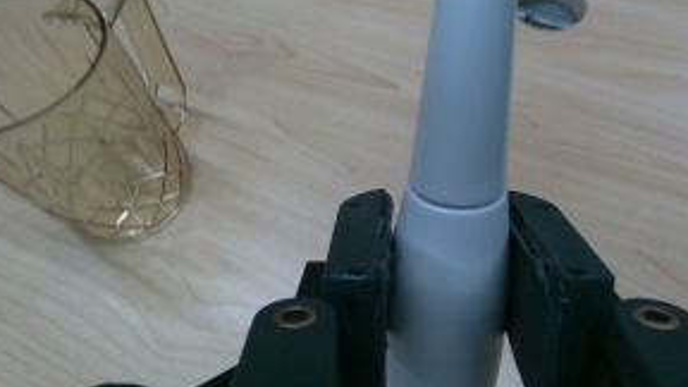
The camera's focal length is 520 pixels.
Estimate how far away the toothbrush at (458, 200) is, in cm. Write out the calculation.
True size ≈ 1.7 cm
Edge pixels: (404, 197), (507, 204)
Size in pixels = √((507 - 404)² + (204 - 197)²) = 103 px
Depth = focal length · true size / size in pixels = 520 · 1.7 / 103 = 8.6 cm
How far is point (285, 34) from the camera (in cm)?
33.6
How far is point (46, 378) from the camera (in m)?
0.236
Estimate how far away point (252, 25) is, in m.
0.341
